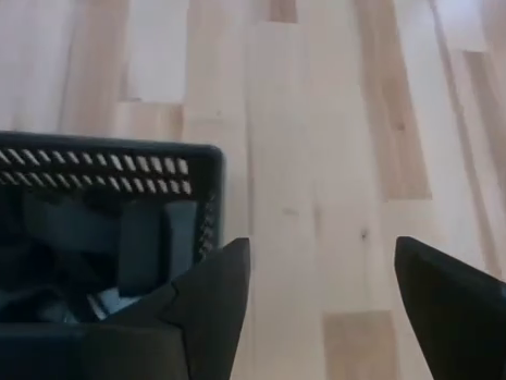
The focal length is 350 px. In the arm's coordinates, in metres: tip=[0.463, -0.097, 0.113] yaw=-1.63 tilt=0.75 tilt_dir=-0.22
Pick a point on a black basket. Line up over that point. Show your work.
Black basket: pixel (76, 167)
Where the gripper would land: (283, 294)
Gap right in the picture ~ -0.117 m
Gap up in the picture ~ 0.058 m
Picture right, in the arm's axes = (cos(yaw), sin(yaw)) = (cos(-1.63), sin(-1.63)) = (-0.059, -0.998)
Picture up, in the arm's axes = (-sin(yaw), cos(yaw)) = (0.998, -0.059)
Move = gap right * picture right + gap up * picture up = -0.117 * (-0.059, -0.998) + 0.058 * (0.998, -0.059) = (0.065, 0.113) m
Target = tip + move = (0.463, -0.097) + (0.065, 0.113) = (0.528, 0.016) m
Length of the move = sqrt(0.065**2 + 0.113**2) = 0.130 m
Already lined up (within 0.02 m)? 0.130 >= 0.02, so no
